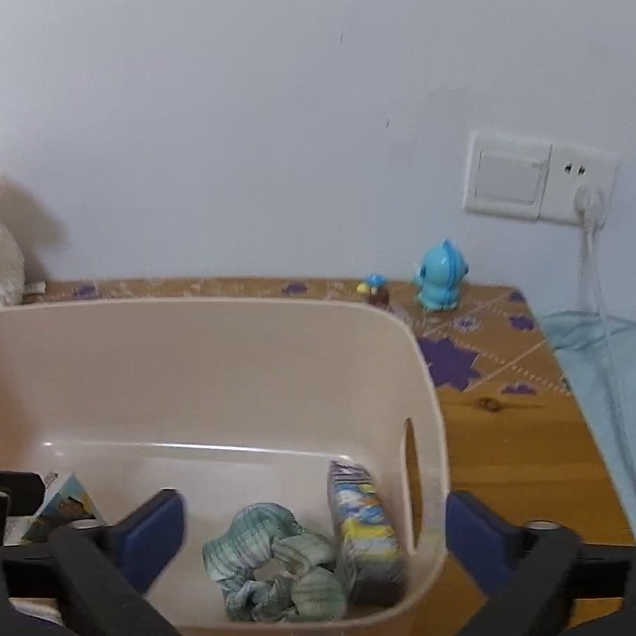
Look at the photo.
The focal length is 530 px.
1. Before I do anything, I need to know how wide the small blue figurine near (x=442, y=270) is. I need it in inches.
approximately 1.8 inches
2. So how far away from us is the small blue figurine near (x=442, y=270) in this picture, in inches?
approximately 20.1 inches
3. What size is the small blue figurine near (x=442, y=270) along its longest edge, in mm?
approximately 74 millimetres
